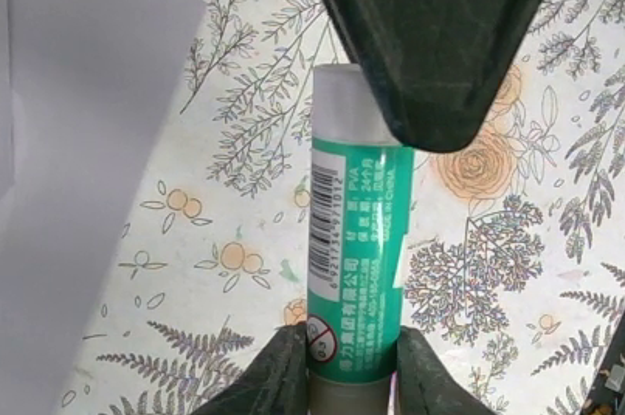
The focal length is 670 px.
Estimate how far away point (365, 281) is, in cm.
12.4
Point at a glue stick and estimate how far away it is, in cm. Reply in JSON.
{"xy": [360, 157], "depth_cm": 11.5}
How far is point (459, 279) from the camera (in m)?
0.336
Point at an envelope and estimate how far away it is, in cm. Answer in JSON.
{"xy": [41, 76], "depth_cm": 30.0}
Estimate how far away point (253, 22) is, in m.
0.316
